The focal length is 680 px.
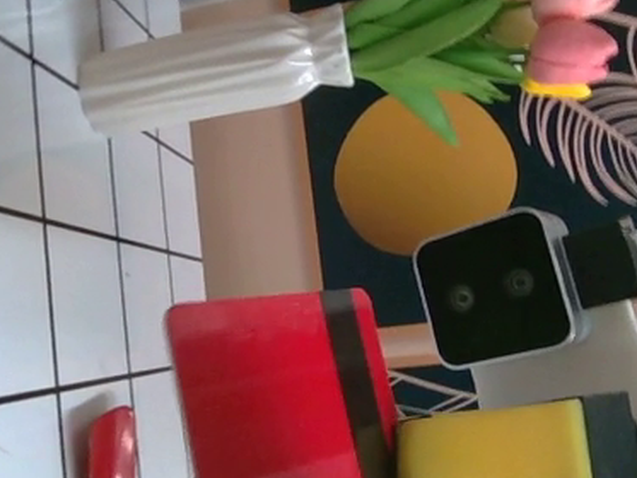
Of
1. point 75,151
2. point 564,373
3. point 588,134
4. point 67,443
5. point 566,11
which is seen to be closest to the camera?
point 564,373

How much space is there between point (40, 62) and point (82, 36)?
0.075m

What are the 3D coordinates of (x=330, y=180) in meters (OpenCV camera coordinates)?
(0.011, -0.061, 0.724)

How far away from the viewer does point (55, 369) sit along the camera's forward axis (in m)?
0.373

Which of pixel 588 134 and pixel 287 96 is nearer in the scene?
pixel 287 96

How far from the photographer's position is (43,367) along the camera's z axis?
0.361 meters

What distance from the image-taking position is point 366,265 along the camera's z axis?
708 mm

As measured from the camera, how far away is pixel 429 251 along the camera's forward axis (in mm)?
214

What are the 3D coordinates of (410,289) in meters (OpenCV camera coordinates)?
(0.091, 0.052, 0.700)

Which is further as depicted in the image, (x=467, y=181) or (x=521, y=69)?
(x=467, y=181)

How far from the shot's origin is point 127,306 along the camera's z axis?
484 mm

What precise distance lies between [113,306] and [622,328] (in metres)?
0.349

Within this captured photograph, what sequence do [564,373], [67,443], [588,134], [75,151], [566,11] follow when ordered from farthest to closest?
[588,134] > [75,151] > [566,11] > [67,443] > [564,373]

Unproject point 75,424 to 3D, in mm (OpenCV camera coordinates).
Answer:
(-146, 112, 387)

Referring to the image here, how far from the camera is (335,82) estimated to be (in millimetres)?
456

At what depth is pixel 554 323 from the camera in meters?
0.197

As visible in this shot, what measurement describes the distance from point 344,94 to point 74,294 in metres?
0.416

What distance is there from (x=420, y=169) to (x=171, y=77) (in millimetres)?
338

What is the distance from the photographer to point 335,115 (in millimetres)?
732

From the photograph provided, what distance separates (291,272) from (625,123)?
13.92 inches

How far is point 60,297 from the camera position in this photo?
0.391 meters

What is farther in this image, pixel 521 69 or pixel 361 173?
pixel 361 173
